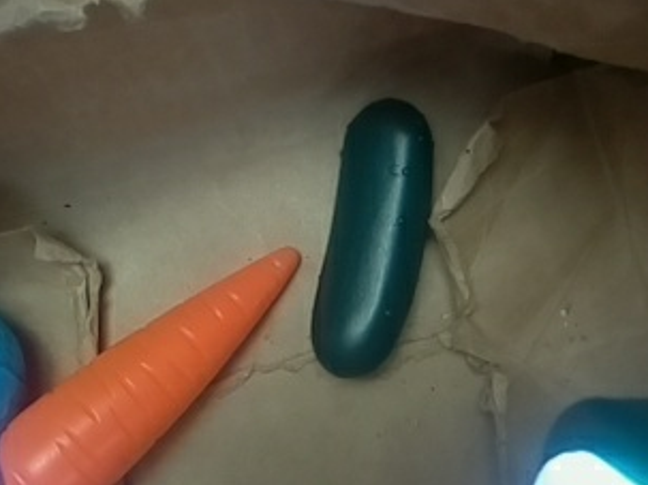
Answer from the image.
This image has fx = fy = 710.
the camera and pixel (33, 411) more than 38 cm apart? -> no
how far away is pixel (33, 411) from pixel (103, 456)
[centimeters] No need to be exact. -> 2 cm
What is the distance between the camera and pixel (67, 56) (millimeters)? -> 171 mm
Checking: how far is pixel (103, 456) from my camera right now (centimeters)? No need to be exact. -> 17 cm
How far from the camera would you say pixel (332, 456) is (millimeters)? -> 197 mm
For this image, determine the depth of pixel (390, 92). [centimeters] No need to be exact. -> 20 cm
